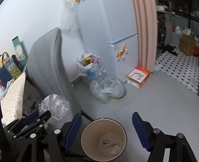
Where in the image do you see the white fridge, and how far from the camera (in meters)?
(118, 25), 0.697 meters

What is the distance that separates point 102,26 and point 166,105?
3.362ft

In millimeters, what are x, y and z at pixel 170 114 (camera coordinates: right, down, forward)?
(742, 337, 673)

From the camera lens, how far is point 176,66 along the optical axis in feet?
3.689

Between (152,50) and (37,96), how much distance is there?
1579 mm

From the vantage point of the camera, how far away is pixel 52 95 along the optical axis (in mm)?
216

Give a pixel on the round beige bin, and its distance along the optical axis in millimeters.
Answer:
(85,130), 438 millimeters

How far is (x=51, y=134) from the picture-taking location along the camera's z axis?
2.61 inches

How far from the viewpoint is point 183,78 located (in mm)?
916

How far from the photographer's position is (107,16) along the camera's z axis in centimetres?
58.8

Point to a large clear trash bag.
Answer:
(107, 89)

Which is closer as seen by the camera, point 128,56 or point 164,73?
point 128,56

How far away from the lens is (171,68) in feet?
3.699

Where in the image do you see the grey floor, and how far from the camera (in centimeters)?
(158,103), 81.7 centimeters

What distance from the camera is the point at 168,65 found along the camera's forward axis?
3.963ft

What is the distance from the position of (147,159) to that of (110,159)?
1.545ft

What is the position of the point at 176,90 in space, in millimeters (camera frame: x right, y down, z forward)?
(967, 99, 837)

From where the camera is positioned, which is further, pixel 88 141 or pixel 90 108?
pixel 90 108

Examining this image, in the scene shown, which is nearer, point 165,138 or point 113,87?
point 165,138

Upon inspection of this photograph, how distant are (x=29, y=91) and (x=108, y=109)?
105.2cm

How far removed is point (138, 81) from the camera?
38.76 inches

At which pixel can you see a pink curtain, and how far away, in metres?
[144,25], 0.756 metres
